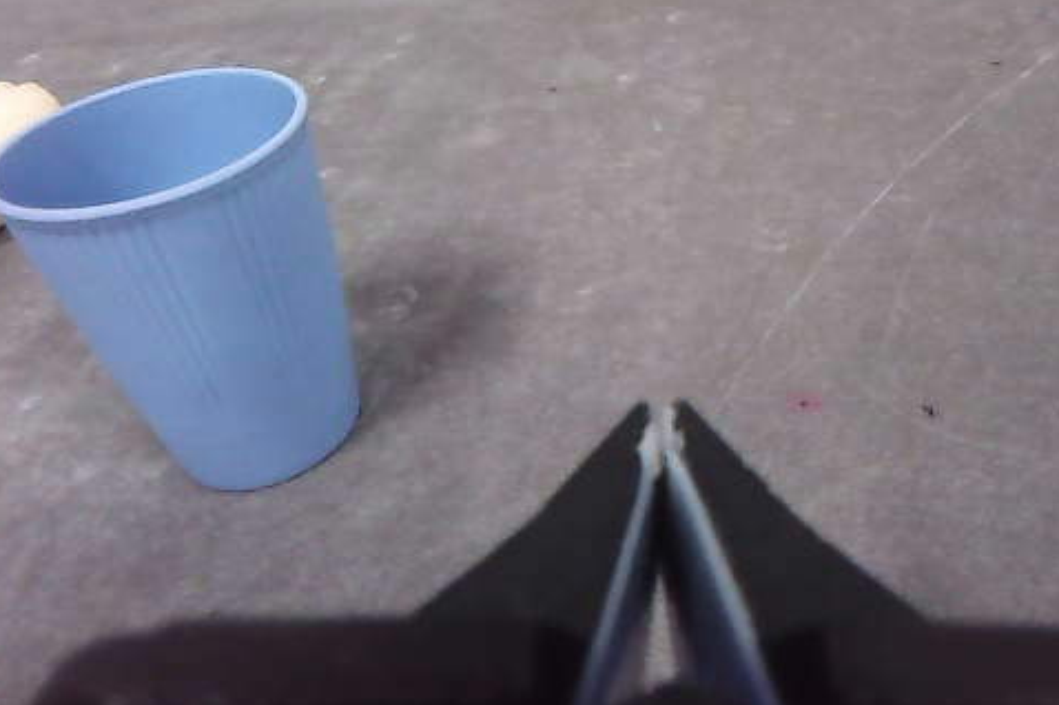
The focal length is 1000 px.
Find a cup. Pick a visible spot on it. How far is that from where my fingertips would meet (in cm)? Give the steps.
Where the fingertips would meet: pixel (661, 427), depth ~ 13.4 cm
Cup: pixel (165, 202), depth ~ 23.2 cm
Ahead = object depth - fingertip depth = 23.2 - 13.4 = 9.8 cm
Right of the fingertips ~ -11.5 cm
Down from the fingertips ~ -3.3 cm
Total distance = sqrt(ahead**2 + right**2 + down**2) = sqrt(9.8**2 + (-11.5)**2 + (-3.3)**2) = 15.5 cm
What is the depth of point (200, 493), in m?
0.298
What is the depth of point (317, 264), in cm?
27.8
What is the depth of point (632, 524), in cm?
9.8
